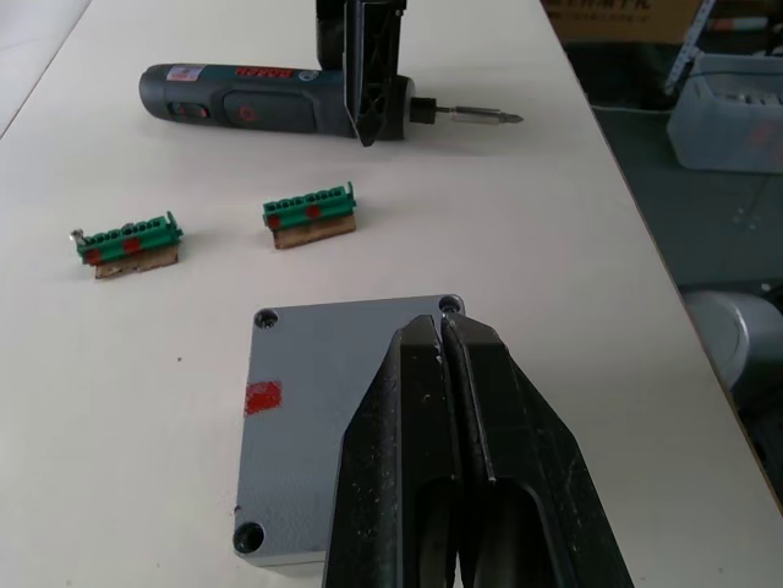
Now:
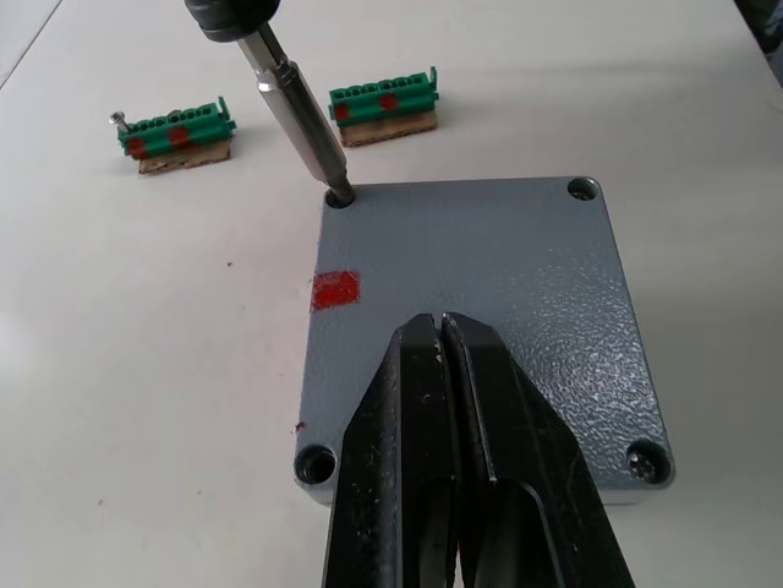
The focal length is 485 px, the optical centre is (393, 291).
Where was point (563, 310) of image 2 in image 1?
hidden
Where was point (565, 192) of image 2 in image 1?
[437, 308]
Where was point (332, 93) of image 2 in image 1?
[265, 206]
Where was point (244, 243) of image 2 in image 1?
[191, 339]
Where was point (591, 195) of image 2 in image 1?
[458, 307]
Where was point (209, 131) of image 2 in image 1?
[159, 240]
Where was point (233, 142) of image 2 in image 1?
[180, 247]
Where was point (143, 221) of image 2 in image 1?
[100, 323]
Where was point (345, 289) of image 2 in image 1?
[270, 397]
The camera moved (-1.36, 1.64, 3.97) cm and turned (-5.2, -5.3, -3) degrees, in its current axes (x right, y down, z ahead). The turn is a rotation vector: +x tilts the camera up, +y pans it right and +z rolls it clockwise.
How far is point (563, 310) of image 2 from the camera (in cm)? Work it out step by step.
In image 1: hidden, so can't triangulate
Depth by eye ≈ 10.5 cm
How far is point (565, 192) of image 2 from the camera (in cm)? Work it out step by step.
In image 1: (437, 308)
Lens distortion: small
With the camera's turn undone = (437, 308) rotated by (5.2, 5.3, 3) degrees = (483, 267)
Shift in x = 483 - 565 = -82 px
Pixels from centre = 483 - 393 = 90 px
Depth = (focal length × move right - pixels from centre × move ahead) / shift = (485 × (-1.36) - 90 × 3.97) / (-82) = (-659.6 - 357.3) / (-82) = -1016.9 / (-82) = 12.4 cm
